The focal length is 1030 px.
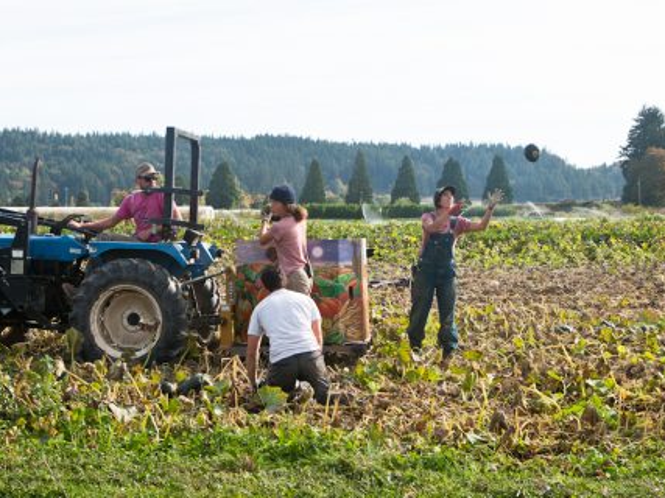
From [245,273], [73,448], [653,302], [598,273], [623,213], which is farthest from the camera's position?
[623,213]

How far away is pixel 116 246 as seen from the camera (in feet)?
30.1

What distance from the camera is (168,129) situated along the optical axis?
9026mm

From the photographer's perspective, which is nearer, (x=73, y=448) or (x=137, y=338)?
(x=73, y=448)

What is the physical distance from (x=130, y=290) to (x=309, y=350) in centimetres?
216

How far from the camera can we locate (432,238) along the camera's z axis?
32.1 ft

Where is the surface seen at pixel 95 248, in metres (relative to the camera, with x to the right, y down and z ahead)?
(-2.12, -0.01, 9.23)

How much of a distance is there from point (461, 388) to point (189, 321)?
2468mm

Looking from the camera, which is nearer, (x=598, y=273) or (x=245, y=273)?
(x=245, y=273)

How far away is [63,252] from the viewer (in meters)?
9.53

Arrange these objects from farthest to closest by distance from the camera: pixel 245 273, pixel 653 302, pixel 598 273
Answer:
pixel 598 273 → pixel 653 302 → pixel 245 273

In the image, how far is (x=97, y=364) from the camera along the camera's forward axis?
8561 mm

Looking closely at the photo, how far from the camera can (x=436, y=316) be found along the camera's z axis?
11912 millimetres

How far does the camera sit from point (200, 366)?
911cm

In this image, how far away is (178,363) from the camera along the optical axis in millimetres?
8949

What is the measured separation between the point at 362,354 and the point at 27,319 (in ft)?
10.6

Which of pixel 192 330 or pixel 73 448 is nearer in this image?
pixel 73 448

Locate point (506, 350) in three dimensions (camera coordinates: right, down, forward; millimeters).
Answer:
(1681, 984, 10016)

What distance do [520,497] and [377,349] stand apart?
14.5ft

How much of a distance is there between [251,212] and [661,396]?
197 ft

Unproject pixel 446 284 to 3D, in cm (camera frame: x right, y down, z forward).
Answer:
(107, 33, 978)

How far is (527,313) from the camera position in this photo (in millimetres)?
12923

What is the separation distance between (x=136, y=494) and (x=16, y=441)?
1.35m
